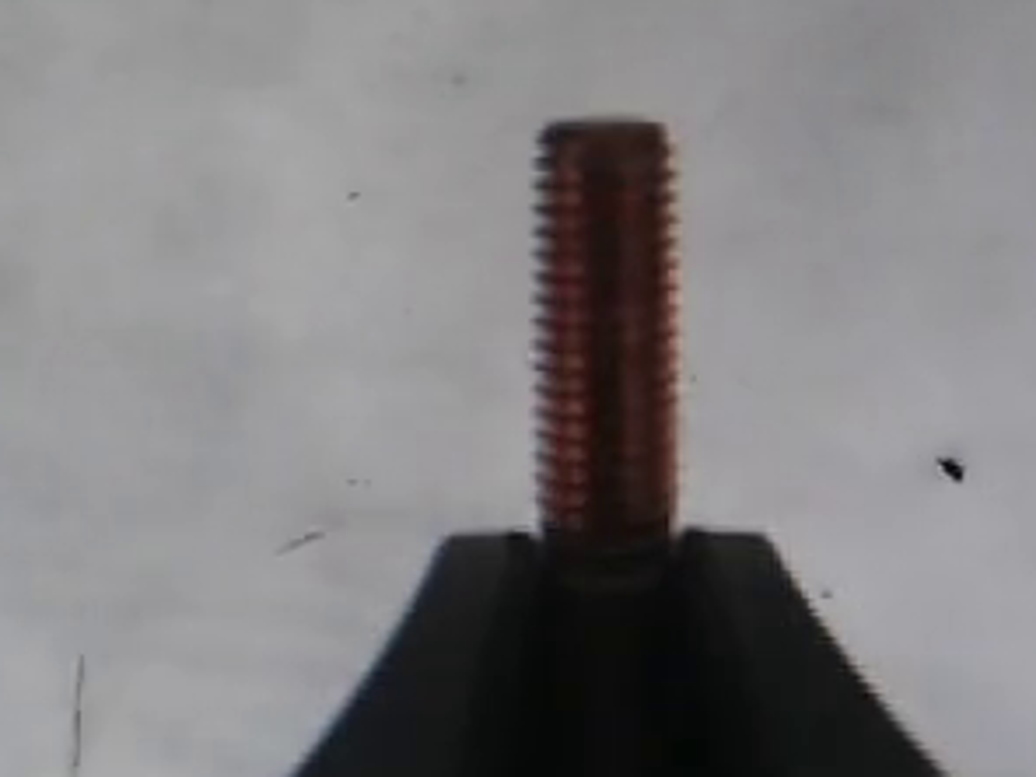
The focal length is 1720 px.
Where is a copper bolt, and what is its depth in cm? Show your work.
Location: (603, 173)
Edge pixels: (607, 120), (607, 540)
Size in pixels = 540 - 120 = 420 px
Physical size ≈ 2.7 cm
Depth = focal length × physical size / size in pixels = 1720 × 2.7 / 420 = 11.1 cm
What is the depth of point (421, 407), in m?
0.240
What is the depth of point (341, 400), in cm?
23.9
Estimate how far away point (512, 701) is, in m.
0.093
